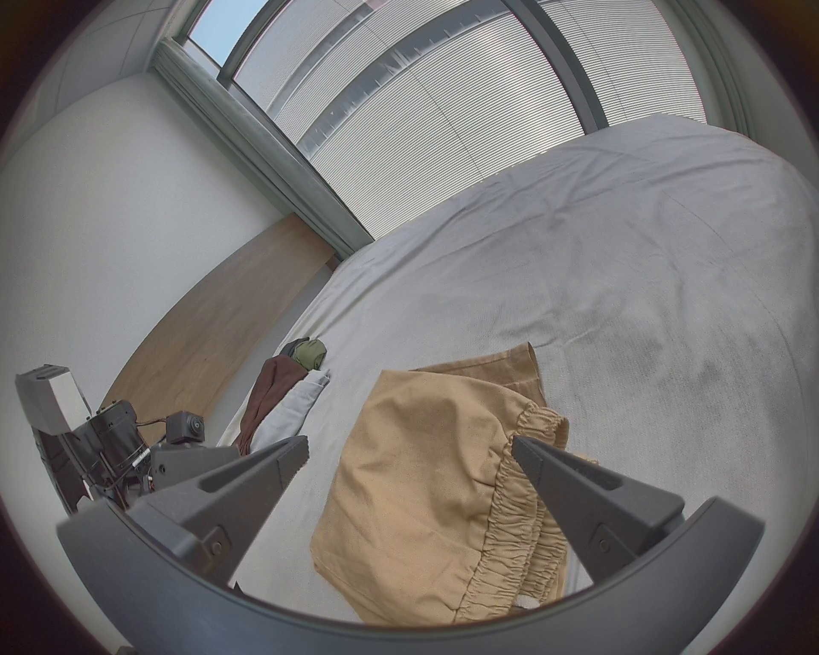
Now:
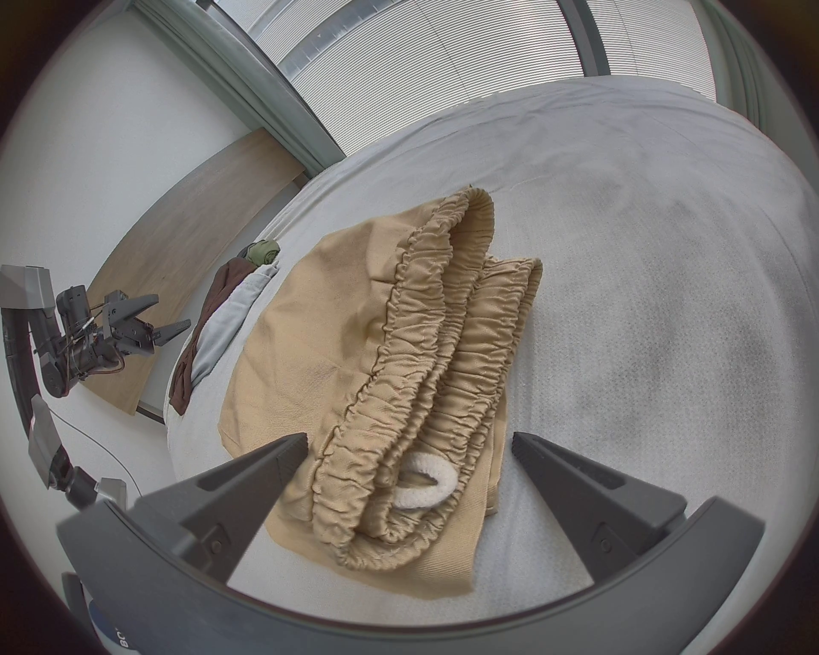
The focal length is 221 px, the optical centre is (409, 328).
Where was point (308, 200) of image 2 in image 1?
[346, 293]
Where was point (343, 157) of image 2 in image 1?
[371, 241]
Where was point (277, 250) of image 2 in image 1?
[324, 352]
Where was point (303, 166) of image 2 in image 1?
[334, 249]
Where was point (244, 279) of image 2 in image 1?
[295, 384]
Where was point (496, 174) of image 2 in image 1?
[547, 318]
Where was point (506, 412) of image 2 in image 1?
[566, 561]
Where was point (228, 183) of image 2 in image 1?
[266, 268]
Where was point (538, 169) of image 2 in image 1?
[587, 317]
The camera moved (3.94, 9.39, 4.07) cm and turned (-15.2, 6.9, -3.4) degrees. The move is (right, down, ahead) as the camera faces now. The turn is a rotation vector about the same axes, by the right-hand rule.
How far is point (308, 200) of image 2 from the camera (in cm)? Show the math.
In image 1: (346, 293)
Lens distortion: too large to triangulate
Depth ~ 64.0 cm
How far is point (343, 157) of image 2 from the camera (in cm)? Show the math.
In image 1: (371, 241)
Lens distortion: too large to triangulate
Depth ~ 103.5 cm
